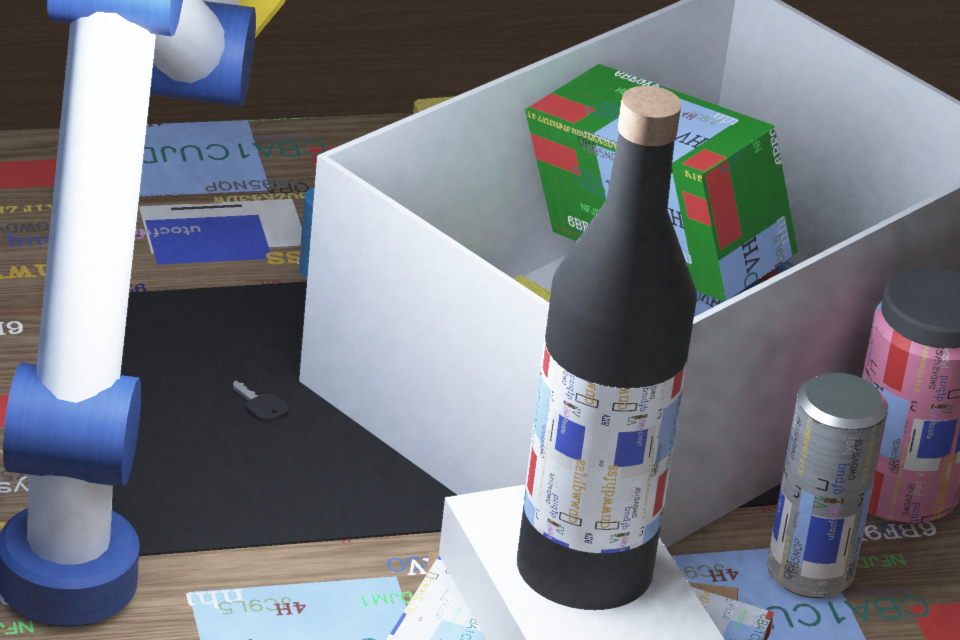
How far is the jar at (x=917, y=395) from where the picture was taken?
Answer: 2.07 m.
What's the depth of the bottle at (x=611, y=380) in this frame?
Answer: 1.79 m.
Please tell me the depth of the box at (x=707, y=183) as seen from the camera.
Answer: 2.11 m.
What's the distance to the key at (x=263, y=404) from the camera position?
Answer: 2.17 m.
How much is the distance from the jar at (x=917, y=395) to the key at (x=263, y=404)?
Answer: 0.41 m.
How far does the camera sit from the surface at (x=722, y=252)?
Answer: 2.13 m.
If I'm looking through this camera, how far away is the surface at (x=434, y=600)?
Answer: 1.94 m.
Compute the depth of the surface at (x=919, y=242) in camera coordinates.
Answer: 2.14 m.
